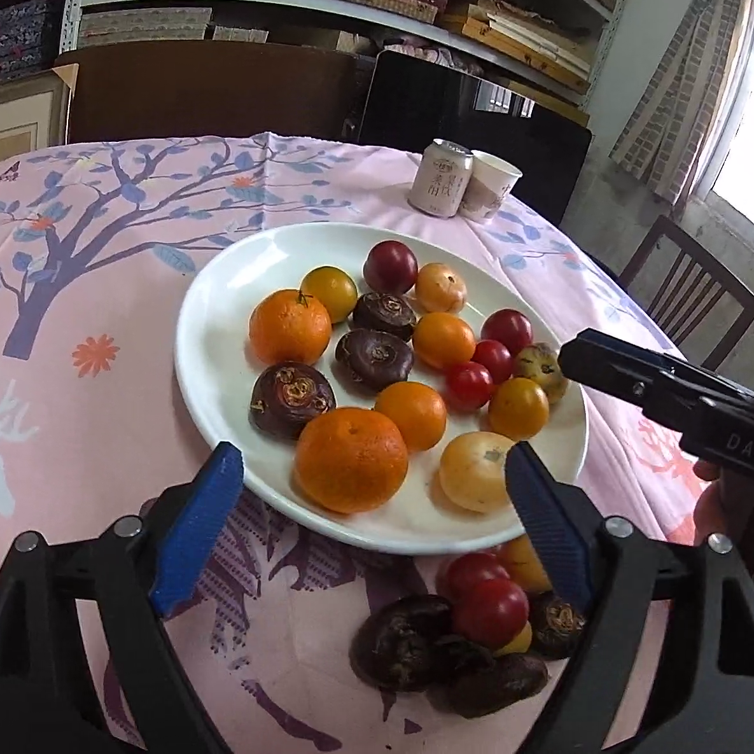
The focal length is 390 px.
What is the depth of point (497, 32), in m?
0.945
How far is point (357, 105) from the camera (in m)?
1.045
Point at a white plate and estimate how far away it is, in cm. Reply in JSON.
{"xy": [217, 370], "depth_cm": 19.5}
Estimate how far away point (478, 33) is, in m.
0.935
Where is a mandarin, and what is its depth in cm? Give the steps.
Position in the image: (352, 453)
Opposite edges: (294, 460), (408, 460)
Size in pixels = 408 − 294 = 114 px
Physical size ≈ 4.7 cm
Distance from the camera = focal length × physical size ÷ size in pixels = 390 × 4.7 ÷ 114 = 16.1 cm
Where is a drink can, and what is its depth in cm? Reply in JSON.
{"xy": [447, 163], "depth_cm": 42.5}
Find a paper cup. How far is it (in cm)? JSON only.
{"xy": [493, 177], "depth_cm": 44.7}
